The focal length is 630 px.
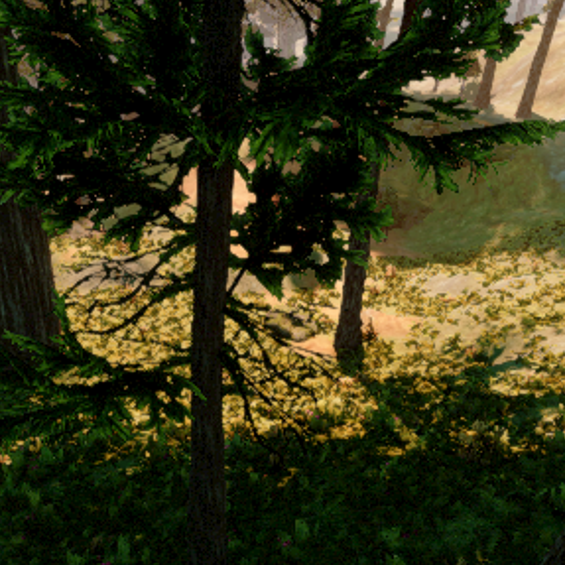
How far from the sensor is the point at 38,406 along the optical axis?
16942 millimetres

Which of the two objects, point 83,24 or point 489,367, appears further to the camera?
point 489,367

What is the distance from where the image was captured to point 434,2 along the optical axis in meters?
3.15

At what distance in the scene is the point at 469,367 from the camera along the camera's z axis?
15.8 m

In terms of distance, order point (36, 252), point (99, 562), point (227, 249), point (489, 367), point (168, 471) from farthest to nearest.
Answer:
point (36, 252) → point (489, 367) → point (168, 471) → point (99, 562) → point (227, 249)

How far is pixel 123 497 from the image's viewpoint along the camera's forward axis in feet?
29.8

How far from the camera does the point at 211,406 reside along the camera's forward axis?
21.3ft

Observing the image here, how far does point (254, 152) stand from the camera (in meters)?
3.64

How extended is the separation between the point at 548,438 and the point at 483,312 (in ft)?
28.6

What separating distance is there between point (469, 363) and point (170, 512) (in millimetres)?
10139

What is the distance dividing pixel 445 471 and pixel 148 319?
15.4m

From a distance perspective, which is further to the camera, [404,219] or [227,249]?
[404,219]

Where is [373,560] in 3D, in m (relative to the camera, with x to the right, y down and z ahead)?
(1.11, 3.39, 7.48)

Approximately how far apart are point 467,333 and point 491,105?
4398cm

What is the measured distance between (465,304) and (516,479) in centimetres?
1253

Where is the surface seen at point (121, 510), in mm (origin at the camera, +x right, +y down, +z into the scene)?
(-2421, 3455, 9341)

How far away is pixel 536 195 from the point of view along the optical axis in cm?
4099

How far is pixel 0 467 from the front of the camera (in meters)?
12.5

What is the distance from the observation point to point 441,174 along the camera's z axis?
3705 millimetres

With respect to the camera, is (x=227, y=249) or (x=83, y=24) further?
(x=227, y=249)

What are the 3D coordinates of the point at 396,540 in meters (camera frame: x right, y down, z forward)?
(1.37, 3.10, 7.36)

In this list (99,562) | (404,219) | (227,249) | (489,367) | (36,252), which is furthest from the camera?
(404,219)

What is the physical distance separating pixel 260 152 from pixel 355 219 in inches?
140
